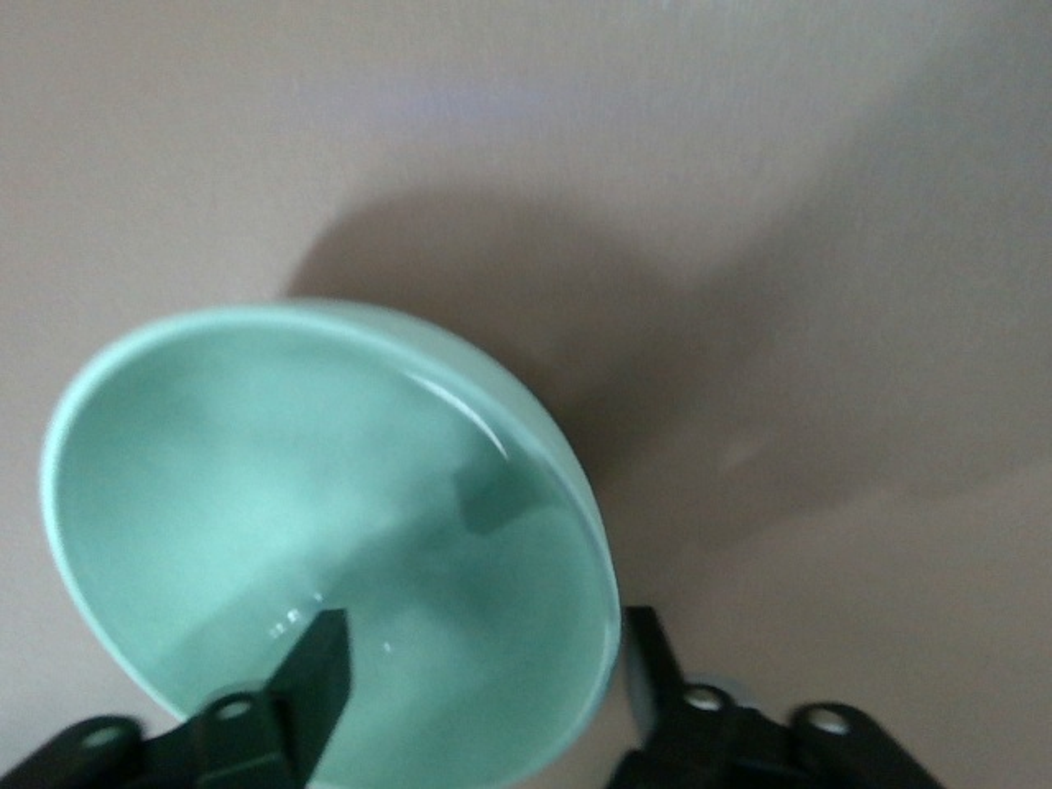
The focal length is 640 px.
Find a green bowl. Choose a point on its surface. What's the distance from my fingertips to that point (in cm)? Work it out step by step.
Where the fingertips would meet: at (488, 628), depth ~ 16.4 cm
Green bowl: at (278, 475), depth ~ 17.7 cm
Ahead = object depth - fingertip depth = 17.7 - 16.4 = 1.3 cm
Right of the fingertips ~ -5.9 cm
Down from the fingertips ~ -3.8 cm
Total distance = sqrt(ahead**2 + right**2 + down**2) = sqrt(1.3**2 + (-5.9)**2 + (-3.8)**2) = 7.1 cm
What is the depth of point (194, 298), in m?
0.177
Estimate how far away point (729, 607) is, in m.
0.194
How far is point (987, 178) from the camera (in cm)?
13.6
